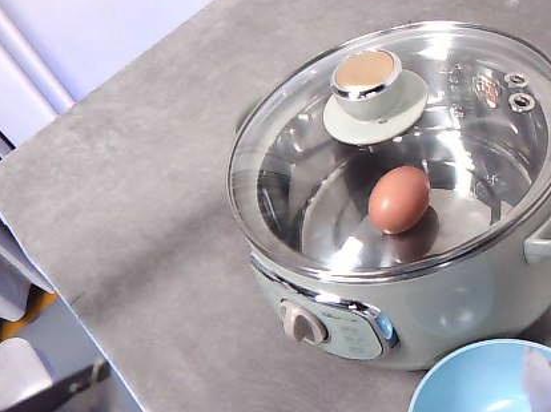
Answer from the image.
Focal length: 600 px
Query: Sliding the lid straight sideways out of the frame, which way is the shorter trip, left or right?
Result: right
Query: If the arm on the image's right takes whichever of the two is further right, which does it take, the brown egg seen at x=398, y=204 or the lid?
Result: the lid
Query: A snug case is made for the lid and another for the brown egg seen at x=398, y=204. Which case should the gripper reach for to store the lid, the smaller box or the bigger box?
Result: the bigger box
Query: Suppose a sheet of paper hides the photo's right half. Would most of the brown egg seen at x=398, y=204 be hidden?
Result: yes
Query: The brown egg seen at x=398, y=204 is smaller than the lid in real life: true or false?
Result: true
Query: In standard image coordinates, where y grows downward, which of the lid or the brown egg seen at x=398, y=204 has the smaller y value?
Result: the lid
